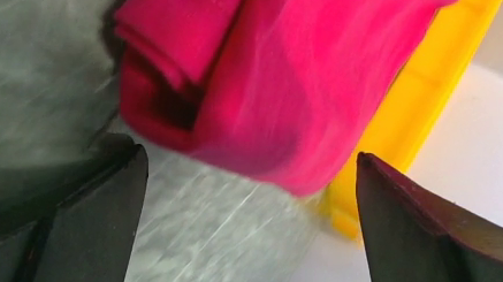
Input: Determine whether the gripper is lined up with the pink cloth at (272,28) to a tolerance of 0.03 meters.
Output: no
Input: How far does the hand have to reach forward to get level with the pink cloth in meters?
Output: ~0.009 meters
